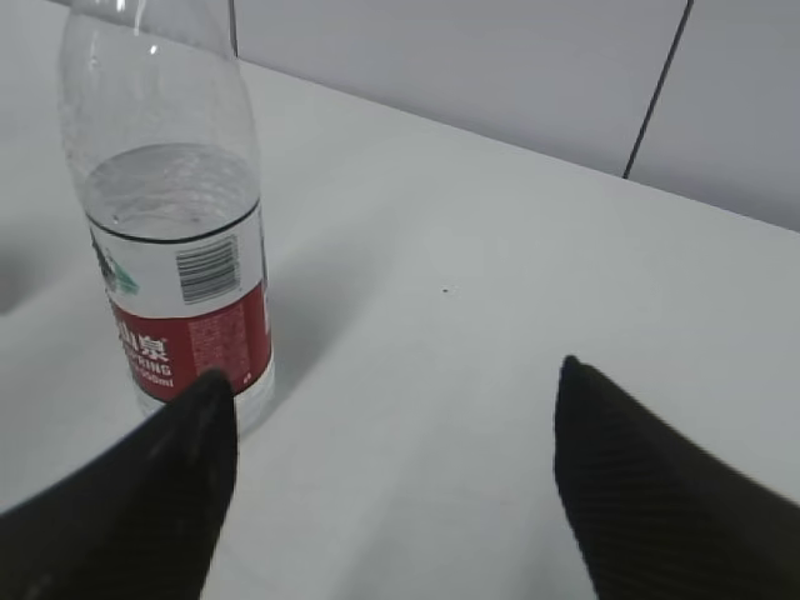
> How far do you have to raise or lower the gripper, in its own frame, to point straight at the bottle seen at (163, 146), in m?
For the arm to point straight at the bottle seen at (163, 146), its up/down shift in the gripper frame is 0.030 m up.
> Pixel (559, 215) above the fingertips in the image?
Yes.
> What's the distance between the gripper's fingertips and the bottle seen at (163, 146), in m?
The straight-line distance between the gripper tips and the bottle seen at (163, 146) is 0.125 m.
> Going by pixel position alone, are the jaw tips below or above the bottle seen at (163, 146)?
In the photo, the jaw tips are below the bottle seen at (163, 146).
